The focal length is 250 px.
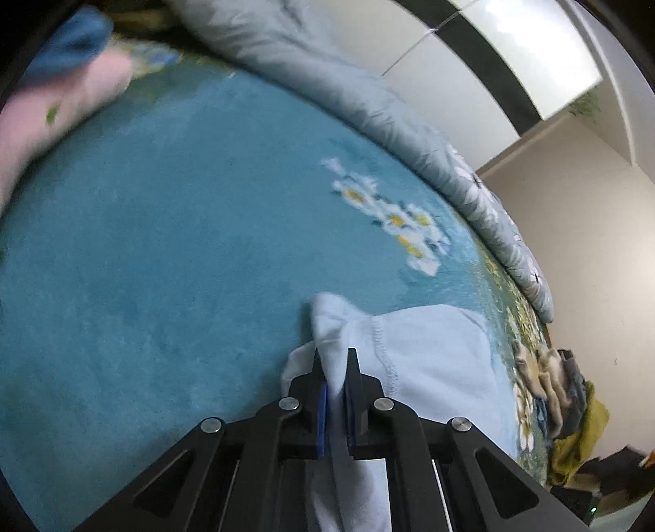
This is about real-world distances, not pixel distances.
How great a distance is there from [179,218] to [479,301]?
0.401 m

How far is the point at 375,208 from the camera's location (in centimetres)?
27.8

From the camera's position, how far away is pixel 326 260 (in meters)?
0.187

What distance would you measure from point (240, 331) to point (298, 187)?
142 millimetres

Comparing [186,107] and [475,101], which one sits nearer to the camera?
[186,107]

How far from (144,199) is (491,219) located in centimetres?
65.1

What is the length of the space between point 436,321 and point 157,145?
245 millimetres

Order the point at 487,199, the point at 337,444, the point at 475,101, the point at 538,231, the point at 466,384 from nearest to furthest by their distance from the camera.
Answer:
the point at 337,444
the point at 466,384
the point at 487,199
the point at 475,101
the point at 538,231

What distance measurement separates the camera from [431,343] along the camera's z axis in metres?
0.153

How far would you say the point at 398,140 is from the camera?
15.36 inches

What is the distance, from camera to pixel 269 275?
0.149 meters

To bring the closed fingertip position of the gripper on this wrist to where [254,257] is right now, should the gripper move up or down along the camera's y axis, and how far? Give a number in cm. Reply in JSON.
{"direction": "up", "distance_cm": 5.3}

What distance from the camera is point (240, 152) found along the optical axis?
0.602 ft

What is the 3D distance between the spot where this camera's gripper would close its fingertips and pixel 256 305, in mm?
48

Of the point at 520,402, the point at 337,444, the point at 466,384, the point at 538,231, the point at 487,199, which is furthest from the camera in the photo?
the point at 538,231

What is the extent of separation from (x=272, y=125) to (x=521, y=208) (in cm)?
308.6

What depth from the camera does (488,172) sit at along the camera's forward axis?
276.3 centimetres

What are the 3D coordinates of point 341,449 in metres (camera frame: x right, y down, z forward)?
(0.004, 0.068, 0.091)

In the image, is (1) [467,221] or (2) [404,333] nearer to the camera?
(2) [404,333]

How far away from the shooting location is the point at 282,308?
0.144 meters

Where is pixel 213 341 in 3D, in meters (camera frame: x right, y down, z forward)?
(-0.057, 0.026, 0.110)

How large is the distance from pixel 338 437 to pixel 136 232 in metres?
0.144

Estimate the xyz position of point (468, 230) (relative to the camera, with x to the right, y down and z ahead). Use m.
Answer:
(0.315, -0.132, 0.508)

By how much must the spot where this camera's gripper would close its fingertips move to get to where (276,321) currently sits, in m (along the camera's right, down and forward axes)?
(-0.030, -0.016, 0.007)

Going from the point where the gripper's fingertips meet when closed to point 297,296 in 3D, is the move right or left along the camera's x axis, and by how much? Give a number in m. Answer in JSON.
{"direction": "left", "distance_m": 0.021}

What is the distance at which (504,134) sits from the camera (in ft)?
4.161

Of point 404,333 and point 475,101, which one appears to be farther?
point 475,101
